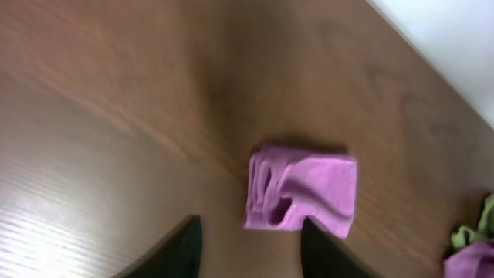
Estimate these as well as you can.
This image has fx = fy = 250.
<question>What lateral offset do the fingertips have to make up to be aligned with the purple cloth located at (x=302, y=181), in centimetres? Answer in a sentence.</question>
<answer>Measured left/right from the fingertips, the purple cloth located at (x=302, y=181) sits 6.9 centimetres to the right.</answer>
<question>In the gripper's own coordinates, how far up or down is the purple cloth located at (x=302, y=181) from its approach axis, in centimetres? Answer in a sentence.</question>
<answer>The TCP, moving up or down in the end effector's frame to center on the purple cloth located at (x=302, y=181), needs to go 11.5 centimetres down.</answer>
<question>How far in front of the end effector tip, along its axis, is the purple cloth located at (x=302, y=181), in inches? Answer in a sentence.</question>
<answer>Moving straight along its axis, the tool tip reaches the level of the purple cloth located at (x=302, y=181) after 7.5 inches.</answer>
